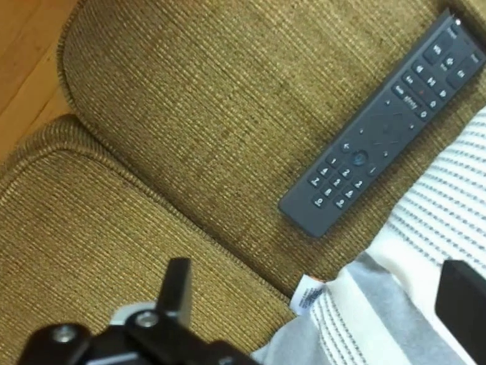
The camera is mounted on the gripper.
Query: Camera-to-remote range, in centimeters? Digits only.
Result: 32.4
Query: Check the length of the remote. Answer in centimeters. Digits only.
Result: 17.6
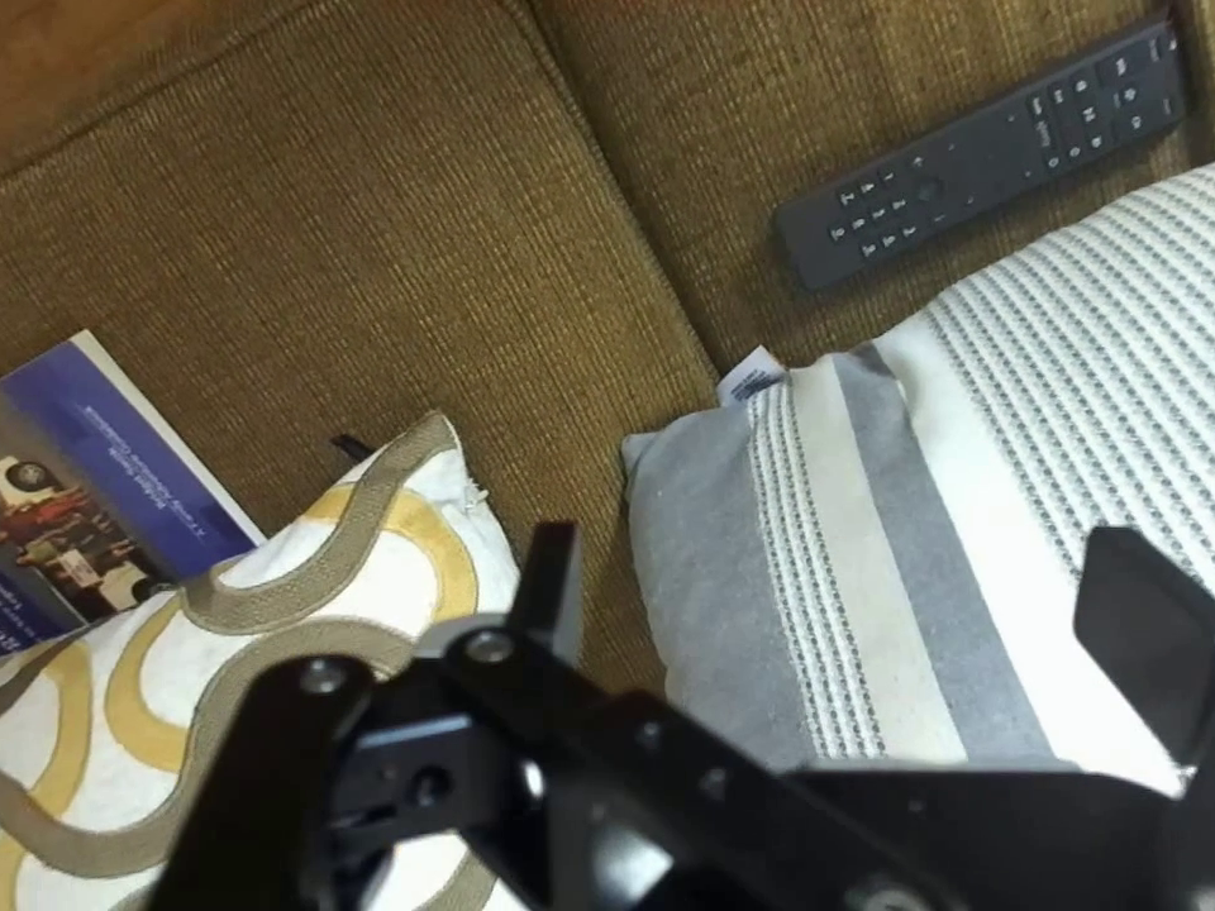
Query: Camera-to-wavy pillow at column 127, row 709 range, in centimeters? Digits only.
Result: 42.1
